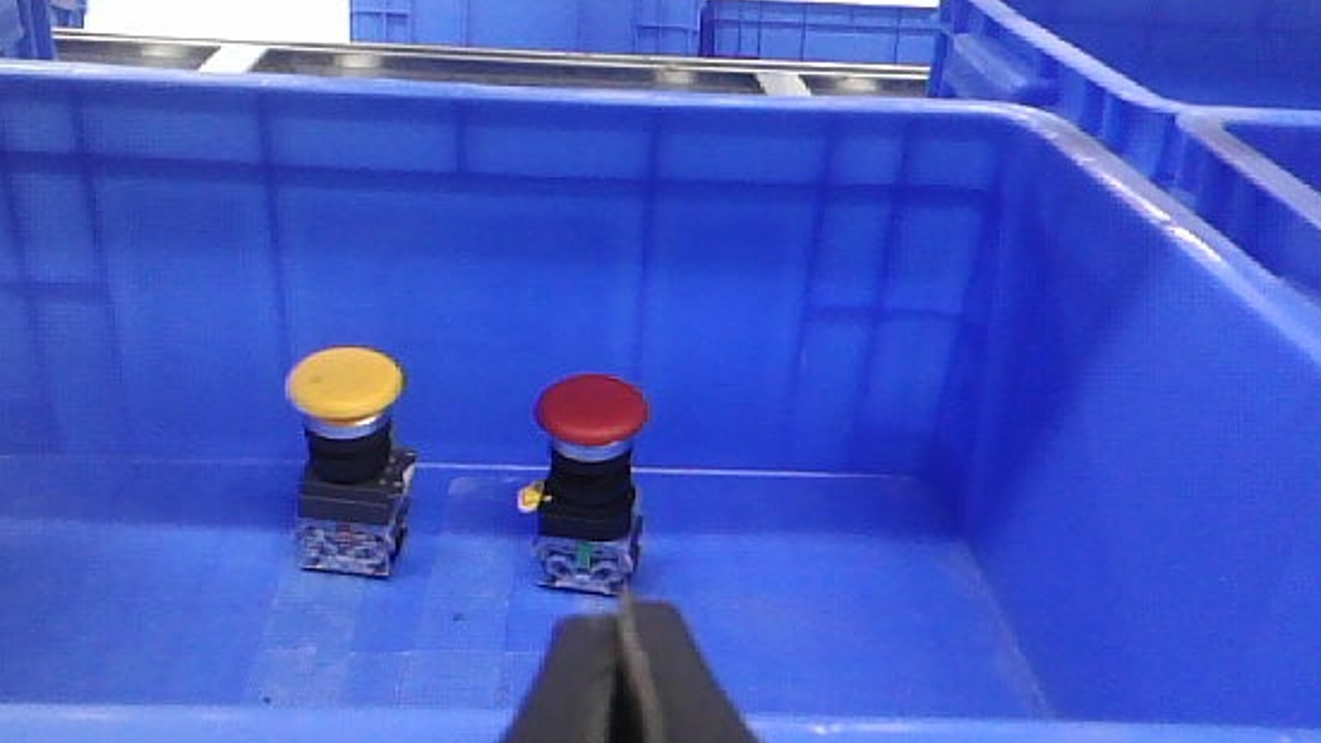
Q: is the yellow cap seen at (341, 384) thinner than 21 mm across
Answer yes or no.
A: No
